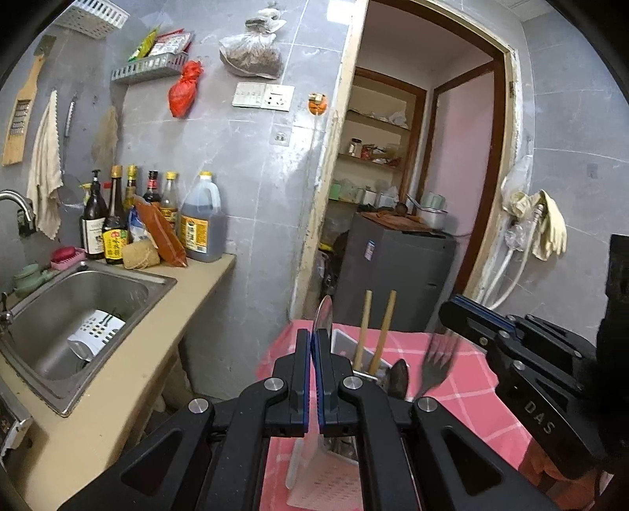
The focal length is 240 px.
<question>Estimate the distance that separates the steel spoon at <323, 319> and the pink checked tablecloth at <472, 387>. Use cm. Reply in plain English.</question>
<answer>In the real scene, the steel spoon at <323, 319> and the pink checked tablecloth at <472, 387> are separated by 41.9 cm, point to point.</answer>
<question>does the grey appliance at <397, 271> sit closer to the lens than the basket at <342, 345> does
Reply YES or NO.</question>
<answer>NO</answer>
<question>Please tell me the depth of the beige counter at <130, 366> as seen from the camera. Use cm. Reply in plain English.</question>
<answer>By my estimate, the beige counter at <130, 366> is 26.3 cm from the camera.</answer>
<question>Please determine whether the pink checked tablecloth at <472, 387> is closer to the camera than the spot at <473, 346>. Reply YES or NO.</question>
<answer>YES</answer>
